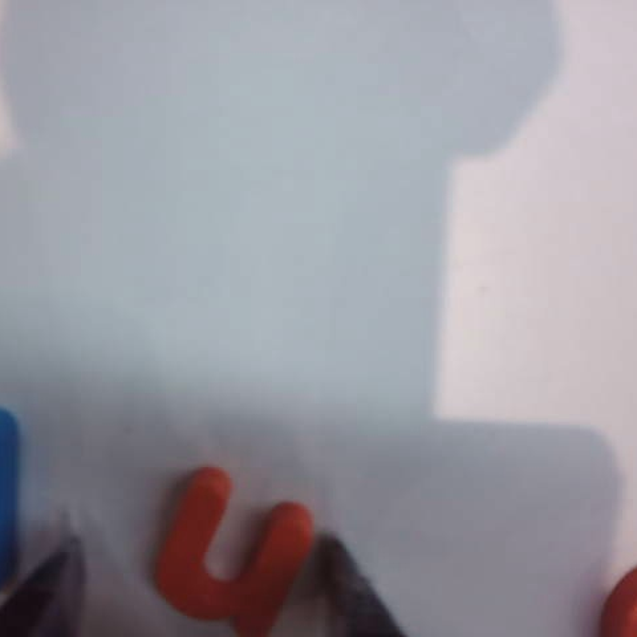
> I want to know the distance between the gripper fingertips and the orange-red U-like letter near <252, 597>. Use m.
The fingertips are 0.011 m from the orange-red U-like letter near <252, 597>.
